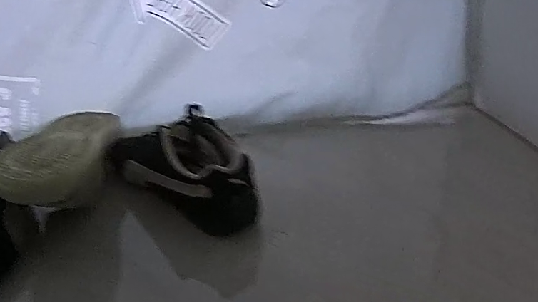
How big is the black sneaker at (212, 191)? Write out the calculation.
Physical span ≈ 13.6 cm
Edges: (152, 133), (247, 226)
Apparent span = √((247 - 152)² + (226 - 133)²) = 133 px
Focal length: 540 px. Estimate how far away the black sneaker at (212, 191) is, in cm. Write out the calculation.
Distance = focal length × physical span / apparent span = 540 × 13.6 / 133 = 55.2 cm
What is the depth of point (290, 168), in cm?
65.1
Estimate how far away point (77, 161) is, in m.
0.497
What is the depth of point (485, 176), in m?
0.626
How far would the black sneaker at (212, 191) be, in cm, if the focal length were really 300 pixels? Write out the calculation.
Distance = focal length × physical span / apparent span = 300 × 13.6 / 133 = 30.7 cm
